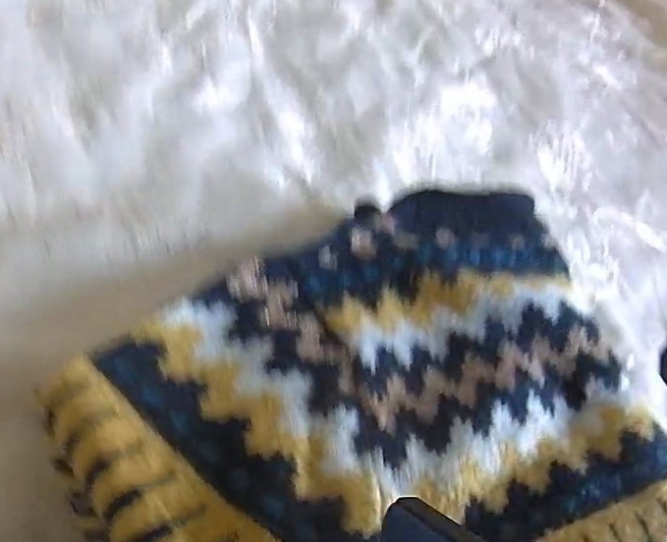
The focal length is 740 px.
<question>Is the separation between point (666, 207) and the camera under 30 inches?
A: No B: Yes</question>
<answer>B</answer>
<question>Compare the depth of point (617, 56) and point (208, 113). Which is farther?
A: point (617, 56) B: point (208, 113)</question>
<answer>A</answer>
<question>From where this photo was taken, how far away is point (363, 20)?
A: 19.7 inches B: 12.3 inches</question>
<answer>A</answer>
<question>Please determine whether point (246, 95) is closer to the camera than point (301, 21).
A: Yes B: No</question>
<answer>A</answer>
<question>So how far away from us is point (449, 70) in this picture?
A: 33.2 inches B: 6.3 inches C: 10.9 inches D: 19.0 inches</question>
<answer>D</answer>
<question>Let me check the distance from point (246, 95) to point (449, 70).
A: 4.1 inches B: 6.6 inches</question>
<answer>B</answer>
